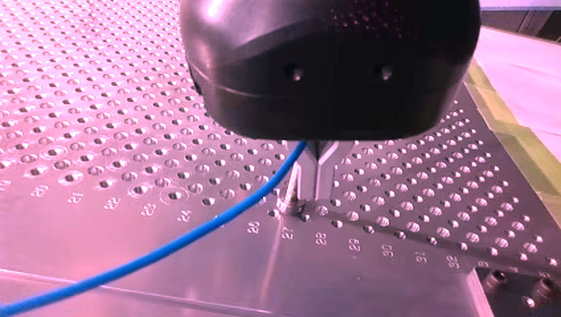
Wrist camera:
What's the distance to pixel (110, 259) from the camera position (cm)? 19.7
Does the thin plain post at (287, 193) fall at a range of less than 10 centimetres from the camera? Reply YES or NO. NO
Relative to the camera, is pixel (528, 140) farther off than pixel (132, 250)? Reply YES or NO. YES
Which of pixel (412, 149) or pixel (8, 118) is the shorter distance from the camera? pixel (8, 118)
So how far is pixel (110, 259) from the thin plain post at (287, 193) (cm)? 10.4
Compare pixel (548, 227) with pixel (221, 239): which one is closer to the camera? pixel (221, 239)
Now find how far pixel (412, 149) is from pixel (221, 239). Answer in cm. 18.9
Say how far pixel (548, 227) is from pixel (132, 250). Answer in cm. 27.5
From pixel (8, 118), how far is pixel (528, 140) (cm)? 43.7
